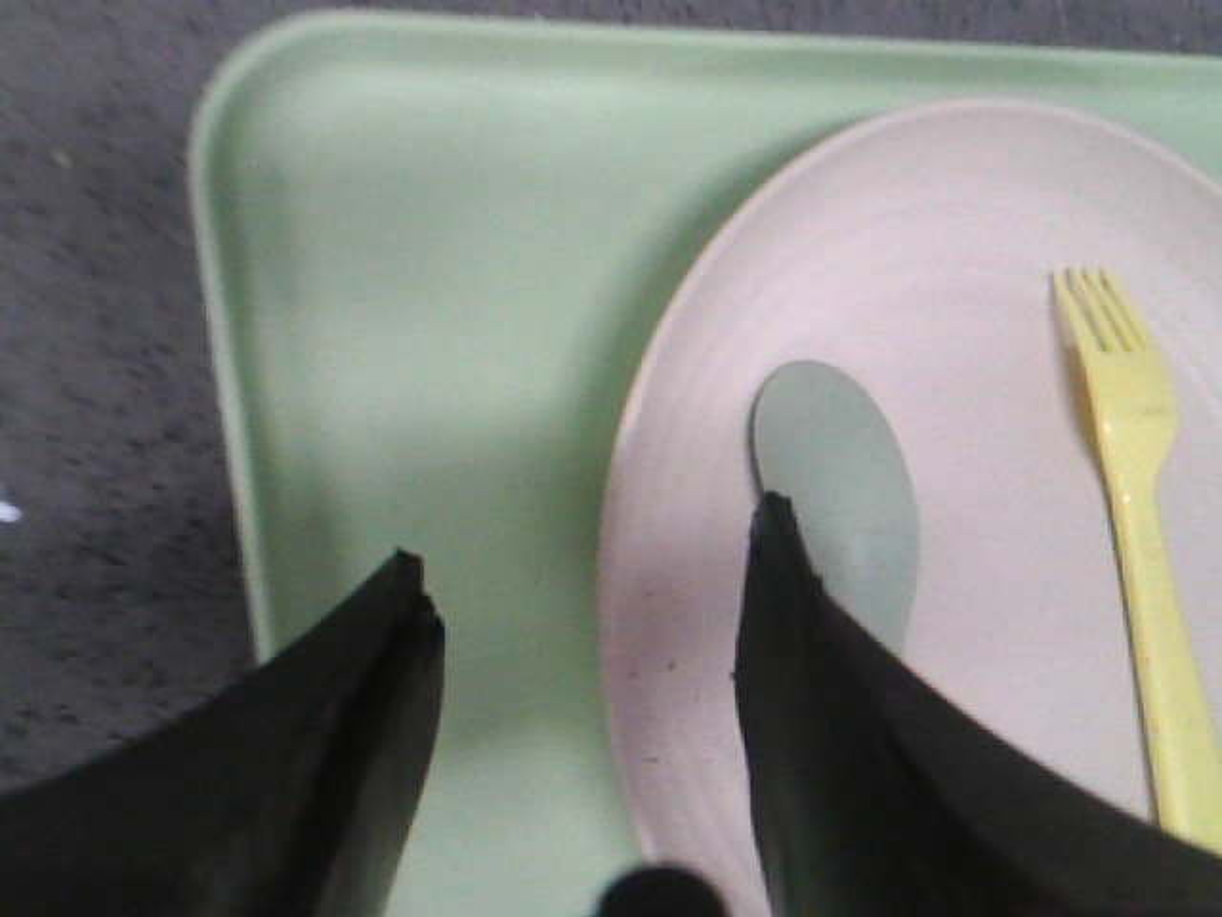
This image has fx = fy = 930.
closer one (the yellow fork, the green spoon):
green spoon
